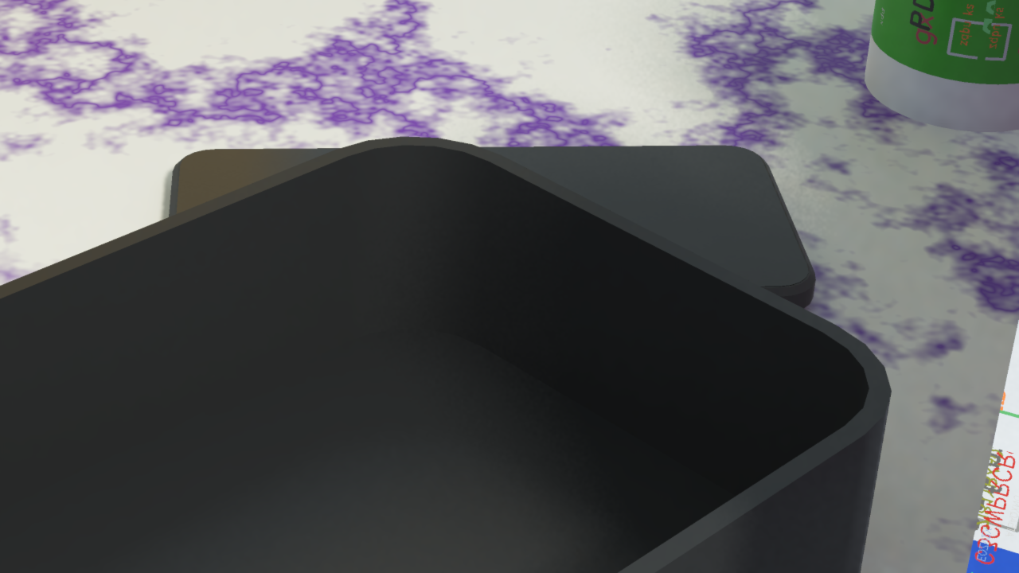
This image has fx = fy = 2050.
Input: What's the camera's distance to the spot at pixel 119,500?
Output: The camera is separated from the spot at pixel 119,500 by 41.6 cm.
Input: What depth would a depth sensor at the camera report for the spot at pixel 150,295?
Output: The spot at pixel 150,295 sits 41.8 cm from the camera.
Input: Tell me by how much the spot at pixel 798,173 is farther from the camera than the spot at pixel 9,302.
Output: The front-to-back separation from the spot at pixel 9,302 back to the spot at pixel 798,173 is 16.3 cm.
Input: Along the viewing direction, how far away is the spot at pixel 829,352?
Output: The picture puts the spot at pixel 829,352 at a depth of 39.3 cm.
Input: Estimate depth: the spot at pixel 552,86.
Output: The spot at pixel 552,86 lies at roughly 59.4 cm from the camera.
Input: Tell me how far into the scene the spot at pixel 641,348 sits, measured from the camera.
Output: The distance from the camera to the spot at pixel 641,348 is 43.2 cm.
